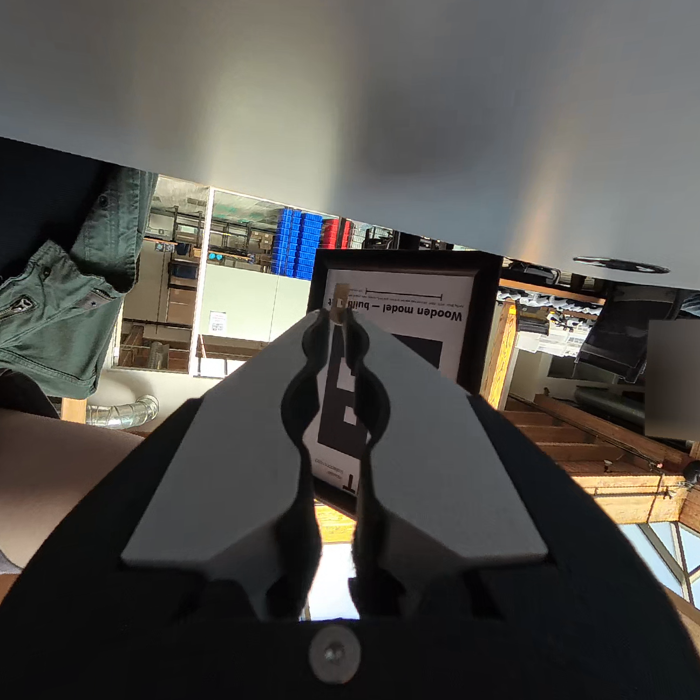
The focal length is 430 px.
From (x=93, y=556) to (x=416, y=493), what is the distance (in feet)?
0.167

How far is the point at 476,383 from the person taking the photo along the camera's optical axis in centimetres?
41.8

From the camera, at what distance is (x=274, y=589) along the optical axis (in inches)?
7.33

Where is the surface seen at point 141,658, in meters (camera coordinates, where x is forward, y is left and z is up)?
(0.049, 0.024, -0.036)

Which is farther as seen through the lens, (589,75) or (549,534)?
(549,534)

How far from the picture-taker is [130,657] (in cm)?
5.0

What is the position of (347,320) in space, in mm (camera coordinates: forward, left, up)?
(129, 1, 9)

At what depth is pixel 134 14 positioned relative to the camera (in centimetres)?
5.0

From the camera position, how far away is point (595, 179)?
0.080 m

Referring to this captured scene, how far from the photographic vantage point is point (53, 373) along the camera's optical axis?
1.768ft

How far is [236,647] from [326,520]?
428.5 cm

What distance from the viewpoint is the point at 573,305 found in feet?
8.623

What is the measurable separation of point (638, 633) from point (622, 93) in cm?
6.5

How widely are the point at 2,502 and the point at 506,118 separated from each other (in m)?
0.322

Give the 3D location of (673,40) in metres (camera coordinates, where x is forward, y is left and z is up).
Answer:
(0.038, -0.028, 0.026)

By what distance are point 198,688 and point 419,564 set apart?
0.114ft

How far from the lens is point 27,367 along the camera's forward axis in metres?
0.526

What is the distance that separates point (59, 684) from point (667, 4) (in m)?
0.089

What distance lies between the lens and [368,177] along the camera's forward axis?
110 millimetres
